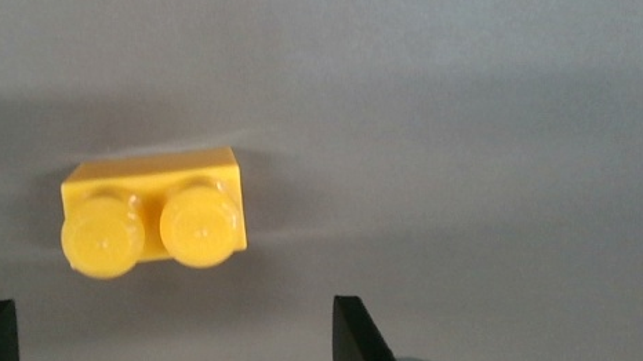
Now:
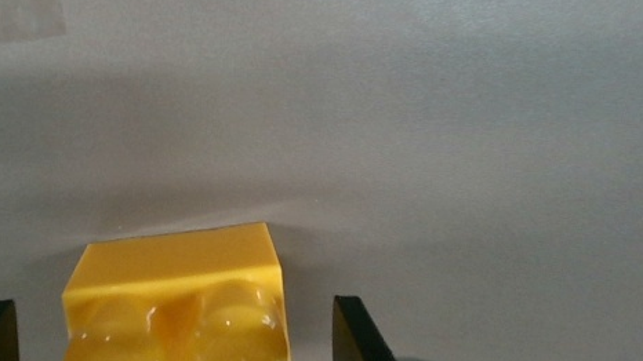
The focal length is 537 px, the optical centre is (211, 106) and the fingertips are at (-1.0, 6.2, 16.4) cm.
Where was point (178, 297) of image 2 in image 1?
[154, 189]
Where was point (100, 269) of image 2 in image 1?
[91, 172]
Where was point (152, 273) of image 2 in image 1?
[133, 172]
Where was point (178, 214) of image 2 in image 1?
[157, 138]
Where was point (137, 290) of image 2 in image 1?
[121, 182]
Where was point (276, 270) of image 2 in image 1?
[235, 169]
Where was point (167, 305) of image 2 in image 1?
[145, 195]
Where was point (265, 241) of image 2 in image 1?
[228, 155]
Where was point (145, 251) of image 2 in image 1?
[129, 163]
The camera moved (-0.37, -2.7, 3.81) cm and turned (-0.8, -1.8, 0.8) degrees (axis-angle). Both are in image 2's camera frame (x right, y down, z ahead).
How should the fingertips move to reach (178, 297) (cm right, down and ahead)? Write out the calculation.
In image 1: (154, 189)
Lens distortion: small
Without the rotation = (154, 189) rotated by (0.8, 1.8, -0.8) degrees = (172, 182)
Parallax in y = 182 - 297 = -115 px
Pixels from centre = 182 - 106 = 76 px
Depth = (focal length · move down - pixels from centre · move ahead) / parallax = (537 · (-2.7) - 76 · 3.81) / (-115) = (-1449.9 - 289.56) / (-115) = -1739.46 / (-115) = 15.1 cm
Right of the camera = (x - centre x) · depth / focal length = (178 - 211) · 15.1 / 537 = -0.9 cm
Down from the camera = (y - centre y) · depth / focal length = (297 - 106) · 15.1 / 537 = 5.4 cm
From the fingertips = (right, down, depth) - fingertips = (-0.9, 5.4, 15.1) - (-1.0, 6.2, 16.4) = (0.1, -0.8, -1.3) cm
Between the fingers? yes
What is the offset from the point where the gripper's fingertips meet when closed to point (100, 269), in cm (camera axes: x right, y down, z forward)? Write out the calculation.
In image 1: (91, 172)
Lens distortion: small
Without the rotation = (91, 172) rotated by (0.8, 1.8, -0.8) degrees = (110, 166)
Parallax in y = 166 - 269 = -103 px
Pixels from centre = 166 - 106 = 60 px
Depth = (focal length · move down - pixels from centre · move ahead) / parallax = (537 · (-2.7) - 60 · 3.81) / (-103) = (-1449.9 - 228.6) / (-103) = -1678.5 / (-103) = 16.3 cm
Right of the camera = (x - centre x) · depth / focal length = (100 - 211) · 16.3 / 537 = -3.4 cm
Down from the camera = (y - centre y) · depth / focal length = (269 - 106) · 16.3 / 537 = 4.9 cm
From the fingertips = (right, down, depth) - fingertips = (-3.4, 4.9, 16.3) - (-1.0, 6.2, 16.4) = (-2.4, -1.3, -0.1) cm
Between the fingers? maybe
